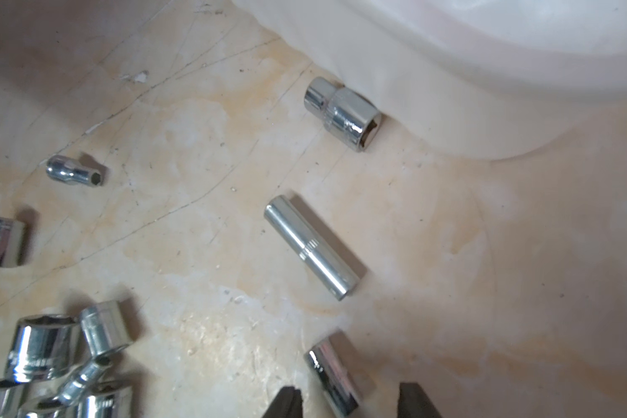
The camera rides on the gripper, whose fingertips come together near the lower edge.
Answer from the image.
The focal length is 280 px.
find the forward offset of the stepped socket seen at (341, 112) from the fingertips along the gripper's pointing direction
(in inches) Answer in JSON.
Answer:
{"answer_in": 2.2}
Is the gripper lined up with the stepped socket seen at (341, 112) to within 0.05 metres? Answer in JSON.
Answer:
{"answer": false}
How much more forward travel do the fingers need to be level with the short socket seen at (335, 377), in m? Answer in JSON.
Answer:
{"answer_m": 0.015}
